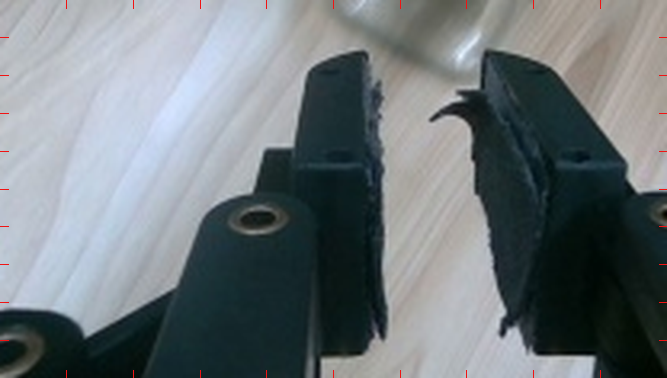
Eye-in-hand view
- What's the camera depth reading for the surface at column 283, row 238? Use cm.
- 7.4 cm
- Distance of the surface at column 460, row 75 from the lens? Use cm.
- 25.3 cm
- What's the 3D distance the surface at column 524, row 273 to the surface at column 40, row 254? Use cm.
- 17.1 cm
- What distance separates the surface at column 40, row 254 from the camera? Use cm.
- 21.5 cm
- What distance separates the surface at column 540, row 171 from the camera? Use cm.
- 8.2 cm
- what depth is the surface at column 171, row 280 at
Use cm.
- 21.5 cm
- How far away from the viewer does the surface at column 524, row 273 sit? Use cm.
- 8.5 cm
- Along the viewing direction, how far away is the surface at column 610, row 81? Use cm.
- 25.7 cm
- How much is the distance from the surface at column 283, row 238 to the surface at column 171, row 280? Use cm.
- 14.9 cm
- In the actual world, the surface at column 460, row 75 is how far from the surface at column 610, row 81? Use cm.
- 5.9 cm
